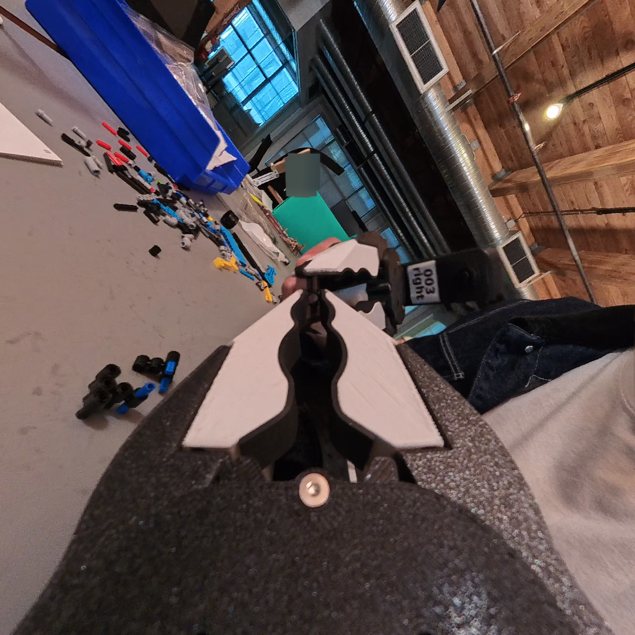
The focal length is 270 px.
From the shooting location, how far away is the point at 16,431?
0.340 ft

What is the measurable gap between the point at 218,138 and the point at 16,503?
1.494ft

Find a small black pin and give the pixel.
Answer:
[312, 290]

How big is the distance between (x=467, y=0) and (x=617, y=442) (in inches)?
173.74

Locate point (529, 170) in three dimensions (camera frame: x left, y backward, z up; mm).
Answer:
(-2599, -3263, 1801)

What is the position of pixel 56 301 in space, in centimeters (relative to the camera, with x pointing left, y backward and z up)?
(14.5, -14.8, 0.9)

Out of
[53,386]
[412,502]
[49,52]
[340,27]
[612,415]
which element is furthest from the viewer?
[340,27]

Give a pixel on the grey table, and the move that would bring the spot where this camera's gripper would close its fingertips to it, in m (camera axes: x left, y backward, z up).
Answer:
(68, 292), offset (0.147, -0.005, 0.001)

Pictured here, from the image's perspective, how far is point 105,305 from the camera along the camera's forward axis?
174 millimetres

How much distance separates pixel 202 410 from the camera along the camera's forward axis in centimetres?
7.1

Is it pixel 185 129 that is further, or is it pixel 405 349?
pixel 185 129

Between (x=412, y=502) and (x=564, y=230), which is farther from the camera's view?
(x=564, y=230)

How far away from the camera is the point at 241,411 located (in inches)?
2.80

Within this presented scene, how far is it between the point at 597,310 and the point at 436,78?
3.65 m

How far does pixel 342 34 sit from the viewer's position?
4.28 m

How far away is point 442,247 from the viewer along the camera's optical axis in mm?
4933

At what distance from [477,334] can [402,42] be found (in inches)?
145.26

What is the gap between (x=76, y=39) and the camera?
35.9 centimetres

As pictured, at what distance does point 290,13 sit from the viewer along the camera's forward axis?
3988mm
